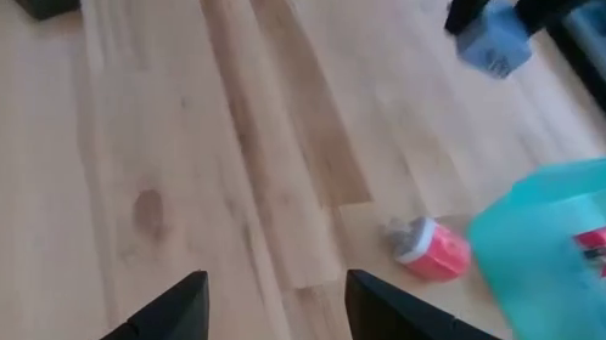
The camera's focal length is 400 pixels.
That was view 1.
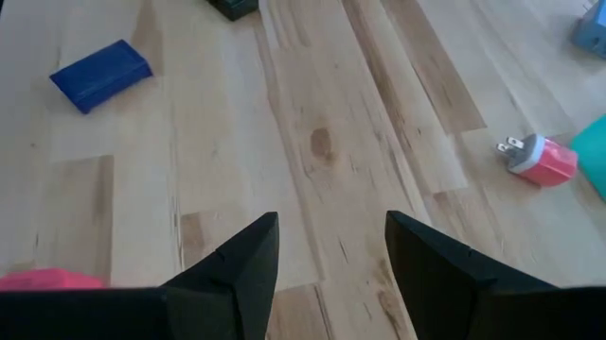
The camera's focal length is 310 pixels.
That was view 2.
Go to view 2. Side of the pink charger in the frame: left.
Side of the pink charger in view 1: right.
